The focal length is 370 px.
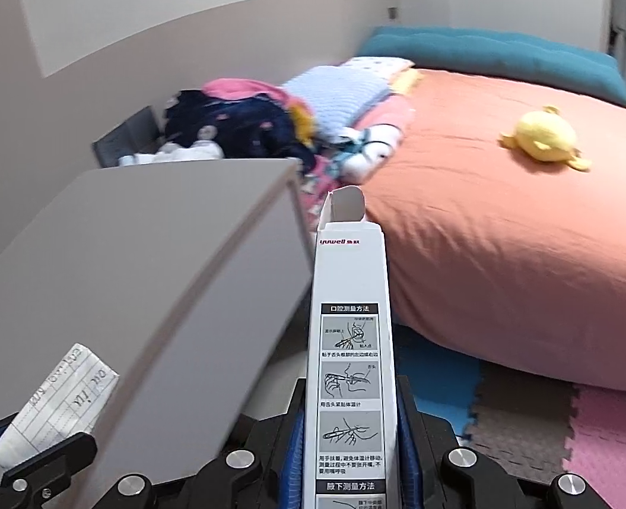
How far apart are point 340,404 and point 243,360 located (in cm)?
30.3

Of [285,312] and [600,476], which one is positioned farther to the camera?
[600,476]

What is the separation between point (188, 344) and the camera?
0.293 metres

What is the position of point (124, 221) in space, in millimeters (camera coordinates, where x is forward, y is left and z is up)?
(403, 230, 46)

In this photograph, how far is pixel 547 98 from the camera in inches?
48.68

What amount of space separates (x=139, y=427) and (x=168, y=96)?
30.67 inches

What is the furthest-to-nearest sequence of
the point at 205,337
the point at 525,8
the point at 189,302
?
the point at 525,8, the point at 205,337, the point at 189,302

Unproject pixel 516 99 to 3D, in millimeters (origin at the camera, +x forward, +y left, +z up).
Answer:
(1232, -803, 666)

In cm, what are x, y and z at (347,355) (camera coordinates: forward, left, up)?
(10.7, -1.0, -3.0)

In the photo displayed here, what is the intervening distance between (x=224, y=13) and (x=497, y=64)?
1288 mm

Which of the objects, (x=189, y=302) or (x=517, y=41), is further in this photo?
(x=517, y=41)

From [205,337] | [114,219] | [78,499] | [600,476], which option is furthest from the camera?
[600,476]

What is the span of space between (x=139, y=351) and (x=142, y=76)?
708mm

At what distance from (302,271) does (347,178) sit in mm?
411

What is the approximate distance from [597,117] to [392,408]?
5.279 ft

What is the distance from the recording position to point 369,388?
99mm

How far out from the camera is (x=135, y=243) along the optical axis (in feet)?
1.172

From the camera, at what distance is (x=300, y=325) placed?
2.055 feet

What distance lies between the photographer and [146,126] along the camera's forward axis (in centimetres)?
73.5

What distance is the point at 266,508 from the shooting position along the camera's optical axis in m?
0.063

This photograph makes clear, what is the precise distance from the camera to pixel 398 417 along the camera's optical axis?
0.093 metres

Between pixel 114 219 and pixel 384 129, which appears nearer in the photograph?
pixel 114 219

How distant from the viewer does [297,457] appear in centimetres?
8.4
